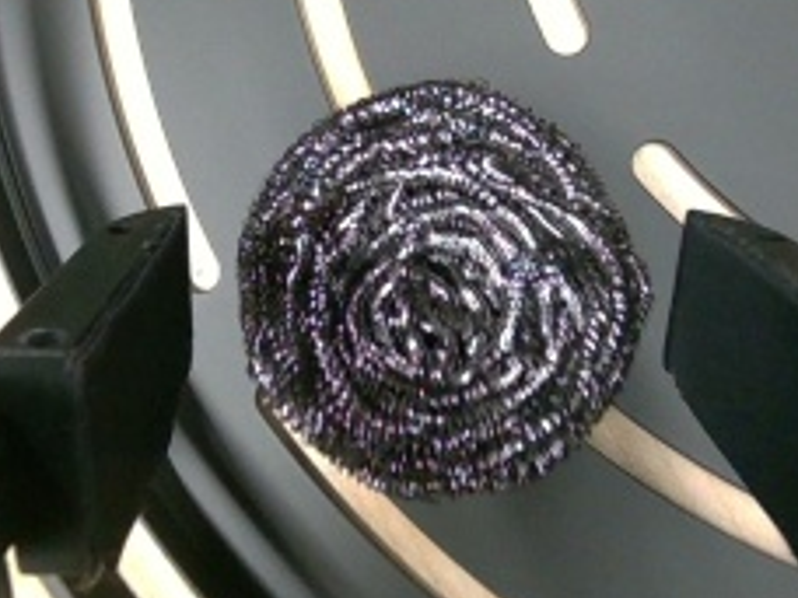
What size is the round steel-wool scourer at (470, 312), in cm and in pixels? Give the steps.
Physical span ≈ 5.6 cm
Edges: (272, 180), (606, 403)
Apparent span = √((606 − 272)² + (403 − 180)²) = 402 px
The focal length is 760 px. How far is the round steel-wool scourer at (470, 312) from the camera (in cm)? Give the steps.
Depth = focal length × physical span / apparent span = 760 × 5.6 / 402 = 10.6 cm
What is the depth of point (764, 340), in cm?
8.0
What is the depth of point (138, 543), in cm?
15.0
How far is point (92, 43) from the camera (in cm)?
15.0
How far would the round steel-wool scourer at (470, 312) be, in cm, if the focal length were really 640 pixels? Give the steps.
Depth = focal length × physical span / apparent span = 640 × 5.6 / 402 = 8.9 cm
